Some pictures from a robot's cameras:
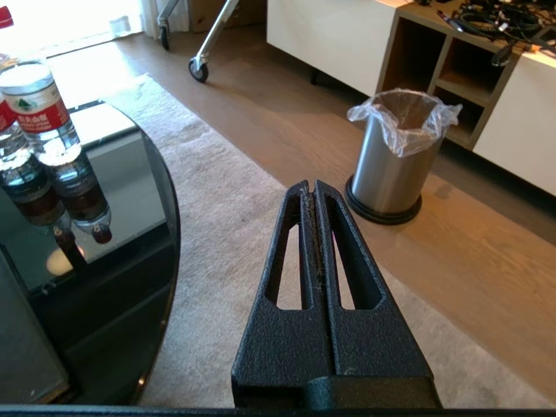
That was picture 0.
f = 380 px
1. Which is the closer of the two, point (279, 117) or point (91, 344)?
point (91, 344)
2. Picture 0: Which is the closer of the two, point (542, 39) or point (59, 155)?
point (59, 155)
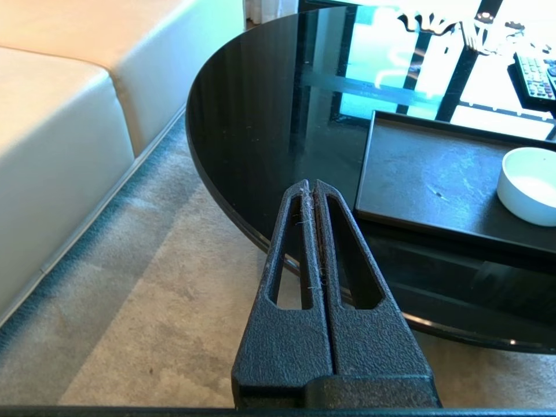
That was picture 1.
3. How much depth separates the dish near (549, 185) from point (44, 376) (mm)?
227
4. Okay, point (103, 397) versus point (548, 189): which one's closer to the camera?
point (548, 189)
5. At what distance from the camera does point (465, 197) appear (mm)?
524
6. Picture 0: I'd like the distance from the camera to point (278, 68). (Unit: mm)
1721
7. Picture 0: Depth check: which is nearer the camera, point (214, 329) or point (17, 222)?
point (17, 222)
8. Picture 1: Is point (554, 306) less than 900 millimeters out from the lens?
Yes.
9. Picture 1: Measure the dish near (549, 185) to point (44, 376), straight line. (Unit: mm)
974
